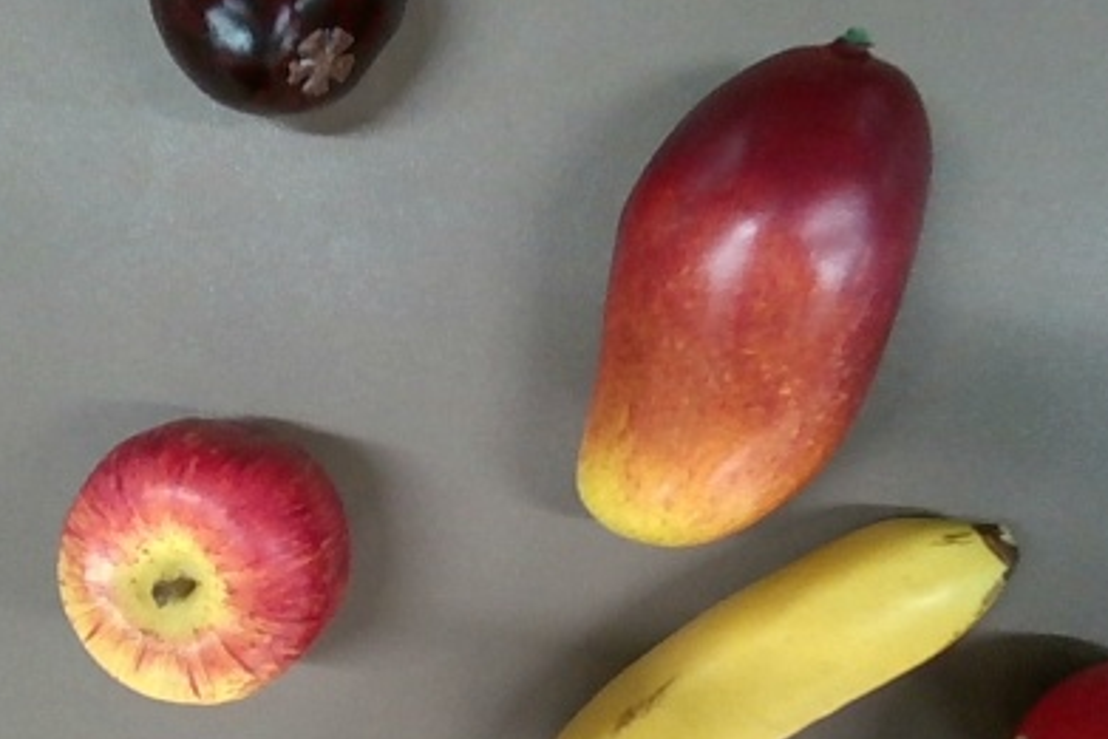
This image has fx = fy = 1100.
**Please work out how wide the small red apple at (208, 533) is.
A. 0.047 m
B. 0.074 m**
B

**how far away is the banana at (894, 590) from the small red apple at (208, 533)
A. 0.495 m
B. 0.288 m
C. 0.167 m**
C

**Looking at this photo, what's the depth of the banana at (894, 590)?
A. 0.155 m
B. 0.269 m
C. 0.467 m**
B

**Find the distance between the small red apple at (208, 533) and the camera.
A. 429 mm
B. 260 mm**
B

